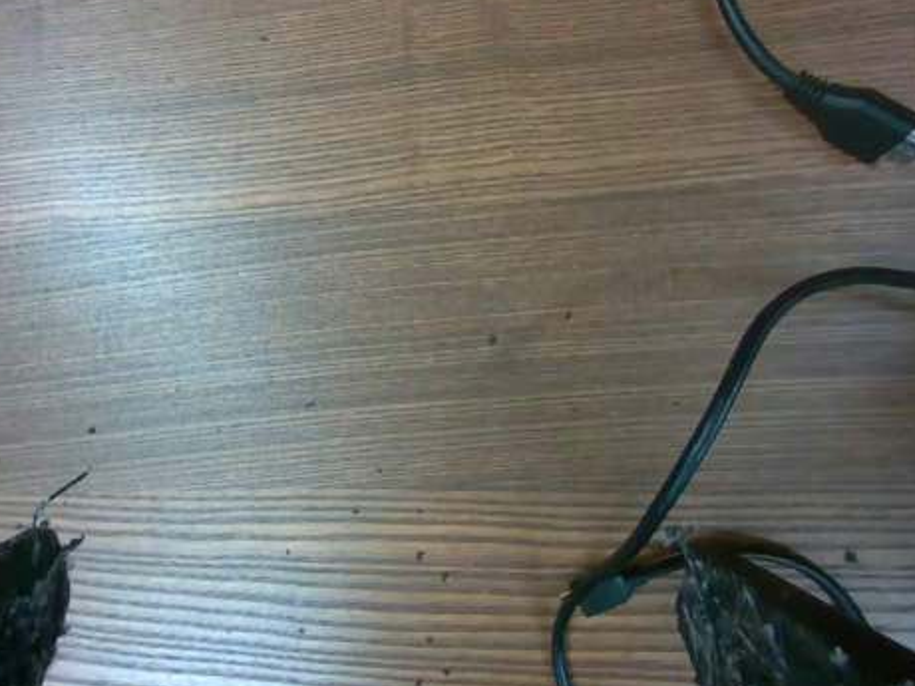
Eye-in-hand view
- Please estimate how far the small plug at (862, 120) lies ahead of the gripper tips along its pointing axis. Report lengths in mm.
- 184 mm or so.
- I'm the arm. In my wrist camera, how far is the small plug at (862, 120) above or below where I'm pointing in mm?
- 41 mm up in the tool frame.
- Is the small plug at (862, 120) leftward or rightward of the gripper?
- Right, no doubt.
